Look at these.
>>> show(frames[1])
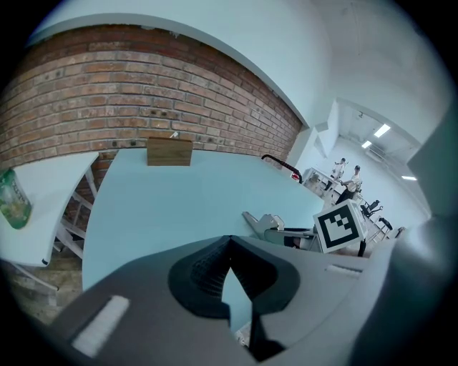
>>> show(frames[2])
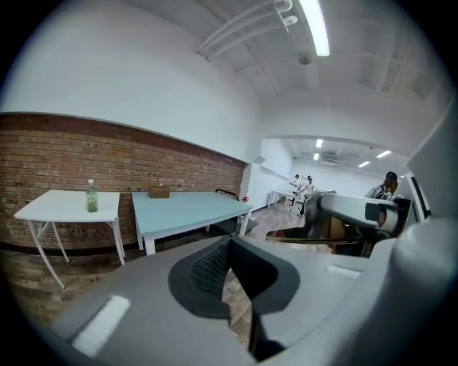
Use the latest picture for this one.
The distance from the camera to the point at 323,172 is 4.82 m.
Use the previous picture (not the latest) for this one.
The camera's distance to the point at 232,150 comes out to 0.91 m.
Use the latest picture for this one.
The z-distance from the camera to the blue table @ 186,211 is 0.81 m.
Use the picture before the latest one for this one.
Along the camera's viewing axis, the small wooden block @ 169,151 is 0.41 m out.
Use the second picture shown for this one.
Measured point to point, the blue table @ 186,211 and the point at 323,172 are 7.07 m apart.
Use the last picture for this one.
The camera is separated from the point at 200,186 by 1.59 m.
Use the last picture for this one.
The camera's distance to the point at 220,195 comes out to 1.61 m.
